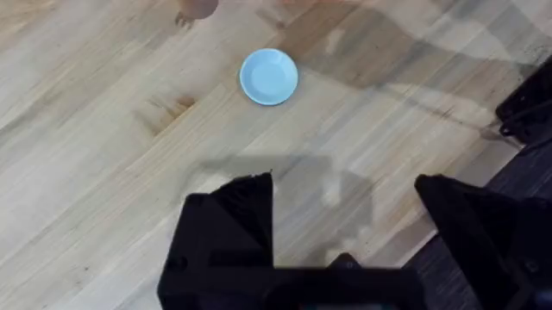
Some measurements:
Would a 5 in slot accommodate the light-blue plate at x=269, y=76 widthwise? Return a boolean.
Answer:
true
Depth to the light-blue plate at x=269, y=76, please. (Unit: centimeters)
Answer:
approximately 43.5 cm
